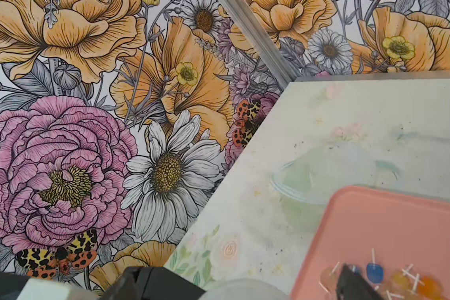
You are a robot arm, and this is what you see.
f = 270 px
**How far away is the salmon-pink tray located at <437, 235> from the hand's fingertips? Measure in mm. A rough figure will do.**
372

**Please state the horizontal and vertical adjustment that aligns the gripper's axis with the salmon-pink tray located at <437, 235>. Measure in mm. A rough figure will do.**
259 to the right, 181 down

